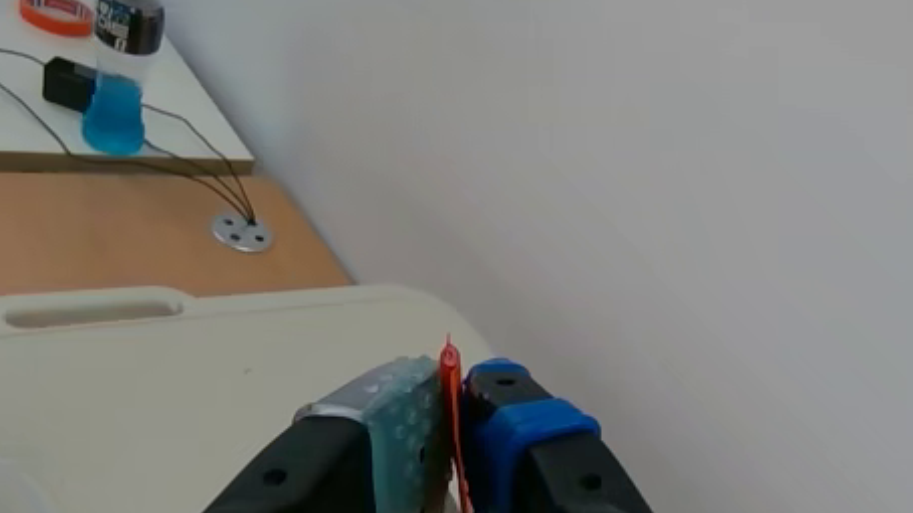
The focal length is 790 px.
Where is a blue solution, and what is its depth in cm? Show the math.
Location: (111, 119)
Edge pixels: (113, 75), (113, 153)
Size in the image = 153 − 75 = 78 px
Real size ≈ 9.2 cm
Depth = focal length × real size ÷ size in the image = 790 × 9.2 ÷ 78 = 93.2 cm
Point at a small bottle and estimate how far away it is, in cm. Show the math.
Location: (129, 13)
Edge pixels: (97, 52), (151, 59)
Size in the image = √((151 − 97)² + (59 − 52)²) = 54 px
Real size ≈ 5.8 cm
Depth = focal length × real size ÷ size in the image = 790 × 5.8 ÷ 54 = 84.9 cm
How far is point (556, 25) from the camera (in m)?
0.697
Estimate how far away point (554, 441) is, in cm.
10.1
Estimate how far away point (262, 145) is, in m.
1.078
